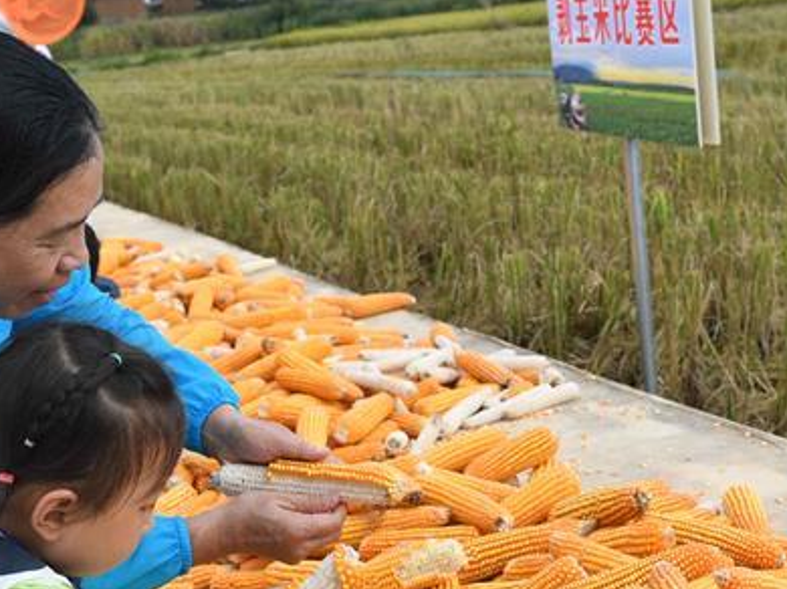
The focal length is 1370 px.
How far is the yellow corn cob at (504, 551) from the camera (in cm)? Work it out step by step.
Endpoints: (465, 551), (555, 532)
Physical size: about 22.8 cm
Apparent size = sqrt((555 - 465)^2 + (551 - 532)^2) = 92 px
Distance = focal length * physical size / apparent size = 1370 * 22.8 / 92 = 339.5 cm
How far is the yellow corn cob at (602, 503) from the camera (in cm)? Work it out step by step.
Endpoints: (550, 515), (652, 501)
Physical size: about 26.7 cm
Apparent size = sqrt((652 - 550)^2 + (515 - 501)^2) = 103 px
Distance = focal length * physical size / apparent size = 1370 * 26.7 / 103 = 355.1 cm
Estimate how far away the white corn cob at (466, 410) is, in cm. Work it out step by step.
Endpoints: (440, 429), (496, 388)
Physical size: about 23.0 cm
Apparent size = sqrt((496 - 440)^2 + (429 - 388)^2) = 69 px
Distance = focal length * physical size / apparent size = 1370 * 23.0 / 69 = 456.7 cm
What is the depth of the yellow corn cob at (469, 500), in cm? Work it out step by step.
Endpoints: (415, 476), (509, 528)
Physical size: about 28.5 cm
Apparent size = sqrt((509 - 415)^2 + (528 - 476)^2) = 107 px
Distance = focal length * physical size / apparent size = 1370 * 28.5 / 107 = 364.9 cm
